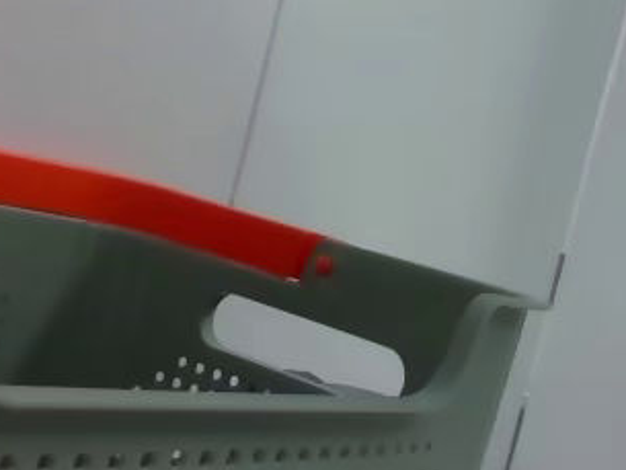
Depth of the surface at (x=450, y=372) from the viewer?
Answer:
about 15.7 inches
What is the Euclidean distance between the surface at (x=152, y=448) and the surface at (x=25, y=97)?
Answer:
about 12.0 inches
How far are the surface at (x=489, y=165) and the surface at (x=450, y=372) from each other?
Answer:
about 18.9 inches
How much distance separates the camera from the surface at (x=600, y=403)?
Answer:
about 37.5 inches
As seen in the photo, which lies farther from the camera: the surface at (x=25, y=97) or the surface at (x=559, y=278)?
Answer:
the surface at (x=559, y=278)
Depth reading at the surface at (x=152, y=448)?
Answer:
about 12.0 inches
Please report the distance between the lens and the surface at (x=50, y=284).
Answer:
about 23.1 inches
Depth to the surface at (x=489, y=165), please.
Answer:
about 34.0 inches
